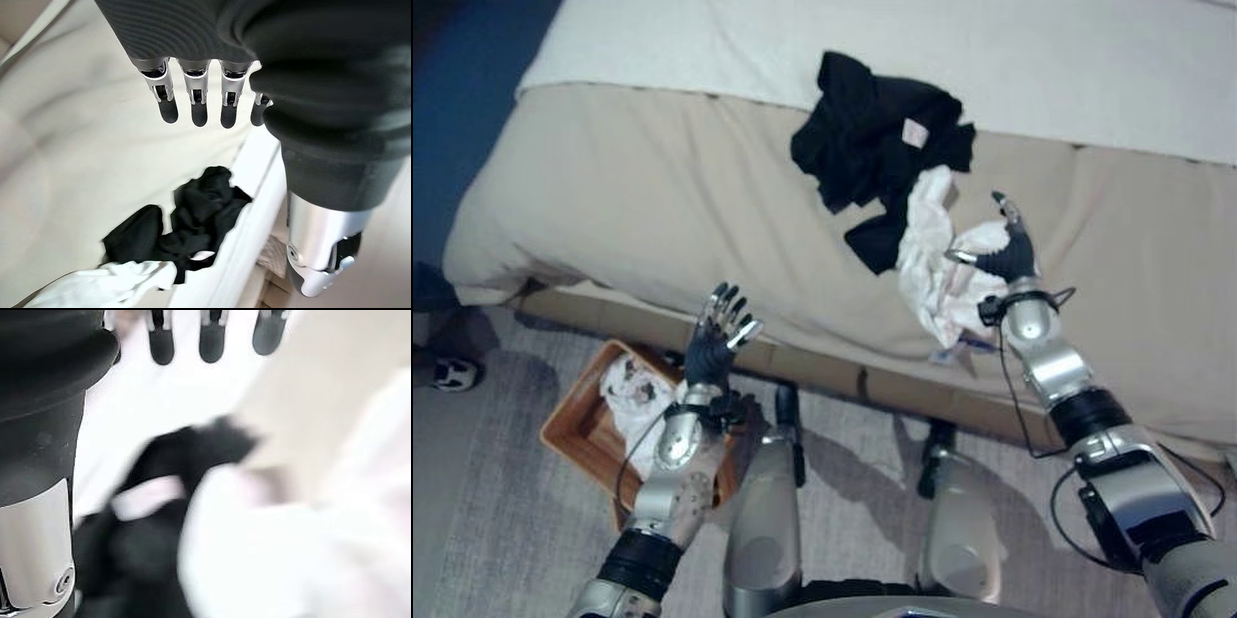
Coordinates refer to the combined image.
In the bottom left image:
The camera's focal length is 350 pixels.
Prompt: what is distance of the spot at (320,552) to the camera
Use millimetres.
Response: Looks like 243 millimetres.

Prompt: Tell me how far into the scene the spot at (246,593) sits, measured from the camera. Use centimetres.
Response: Maybe 26.1 centimetres.

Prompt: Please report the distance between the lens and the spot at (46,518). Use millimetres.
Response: It's about 73 millimetres away.

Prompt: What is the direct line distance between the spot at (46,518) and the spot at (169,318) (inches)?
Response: Estimated: 4.6 inches.

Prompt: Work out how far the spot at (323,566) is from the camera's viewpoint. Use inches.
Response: It's roughly 9.3 inches from the lens.

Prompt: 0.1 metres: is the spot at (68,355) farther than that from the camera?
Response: no

